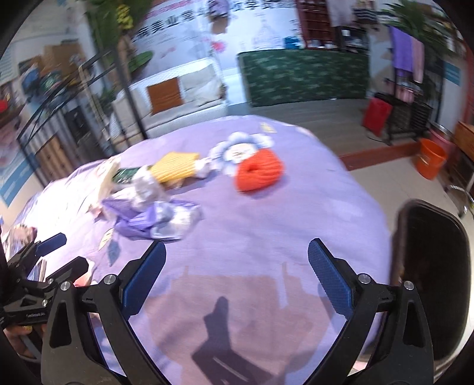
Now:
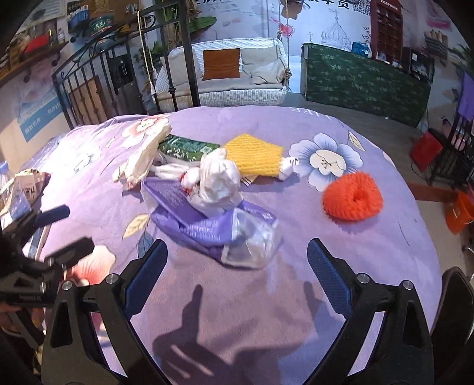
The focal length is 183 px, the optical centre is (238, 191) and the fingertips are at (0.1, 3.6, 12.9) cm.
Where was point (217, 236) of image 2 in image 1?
[147, 221]
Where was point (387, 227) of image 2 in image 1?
[297, 184]
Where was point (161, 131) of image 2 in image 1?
[110, 168]
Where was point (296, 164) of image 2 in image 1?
[214, 163]
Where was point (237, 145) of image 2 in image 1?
[162, 162]
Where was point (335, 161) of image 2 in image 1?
[247, 149]
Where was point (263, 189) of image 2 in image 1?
[189, 188]
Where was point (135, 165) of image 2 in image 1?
[98, 197]
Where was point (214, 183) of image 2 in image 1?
[139, 187]
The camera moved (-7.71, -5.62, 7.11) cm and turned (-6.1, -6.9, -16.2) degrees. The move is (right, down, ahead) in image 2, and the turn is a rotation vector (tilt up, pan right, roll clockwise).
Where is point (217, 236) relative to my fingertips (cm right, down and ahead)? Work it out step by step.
Same point in image 1: (147, 221)
Lens distortion: noticeable, but triangulation still works here
Corrected for the turn = (147, 221) rotated by (6.1, 6.9, 16.2) degrees = (171, 178)
Shift in y = 178 − 236 = -58 px
Pixels from centre = 178 − 191 = -13 px
Depth = (focal length × move down − pixels from centre × move ahead) / shift = (183 × (-5.62) − (-13) × 7.11) / (-58) = (-1028.46 − (-92.43)) / (-58) = -936.03 / (-58) = 16.1 cm
Right of the camera = (x − centre x) × depth / focal length = (217 − 238) × 16.1 / 183 = -1.8 cm
Down from the camera = (y − centre y) × depth / focal length = (236 − 191) × 16.1 / 183 = 4.0 cm
From the fingertips = (right, down, depth) − fingertips = (-1.8, 4.0, 16.1) − (0.1, 3.6, 12.9) = (-1.9, 0.4, 3.2) cm
Is that point where the fingertips would close? no
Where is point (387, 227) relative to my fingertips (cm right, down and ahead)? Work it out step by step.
Same point in image 1: (297, 184)
Lens distortion: too large to triangulate
Depth by eye ≈ 18.0 cm
Right of the camera ≈ 20.0 cm
Down from the camera ≈ 4.8 cm
From the fingertips = (right, down, depth) − fingertips = (20.0, 4.8, 18.0) − (0.1, 3.6, 12.9) = (19.9, 1.2, 5.1) cm
Is that point where the fingertips would close? no
